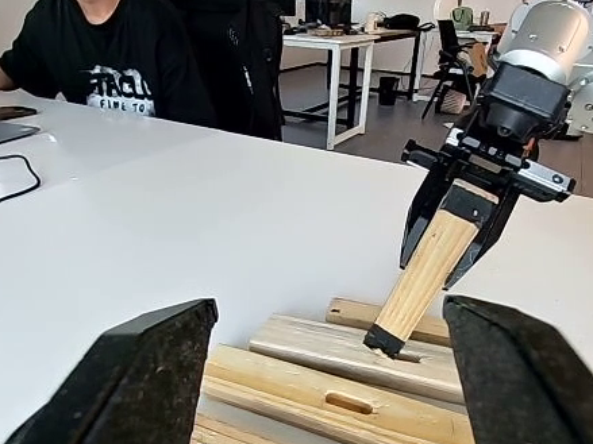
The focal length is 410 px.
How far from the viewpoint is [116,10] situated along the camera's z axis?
3.181 ft

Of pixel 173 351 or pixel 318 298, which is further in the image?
pixel 318 298

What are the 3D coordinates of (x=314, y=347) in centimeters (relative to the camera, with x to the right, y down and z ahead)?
(1.2, 8.9, 27.9)

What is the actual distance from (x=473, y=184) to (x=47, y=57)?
43.09 inches

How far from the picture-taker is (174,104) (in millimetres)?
1013

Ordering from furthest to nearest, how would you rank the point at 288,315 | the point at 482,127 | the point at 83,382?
the point at 288,315 > the point at 482,127 > the point at 83,382

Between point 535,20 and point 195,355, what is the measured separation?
284 mm

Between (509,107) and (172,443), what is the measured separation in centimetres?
22.2

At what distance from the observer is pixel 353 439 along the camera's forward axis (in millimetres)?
223

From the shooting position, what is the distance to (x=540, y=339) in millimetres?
65

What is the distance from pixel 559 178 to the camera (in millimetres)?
236

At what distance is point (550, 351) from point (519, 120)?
18.7cm

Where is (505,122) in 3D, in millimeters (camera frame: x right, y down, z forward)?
(110, -52, 220)

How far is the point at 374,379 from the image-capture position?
0.839 ft

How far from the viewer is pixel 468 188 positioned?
0.778 feet

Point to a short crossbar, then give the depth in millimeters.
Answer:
[422, 275], 241 millimeters

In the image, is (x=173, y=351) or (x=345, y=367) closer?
(x=173, y=351)

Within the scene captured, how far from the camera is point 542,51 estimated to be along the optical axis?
0.821ft
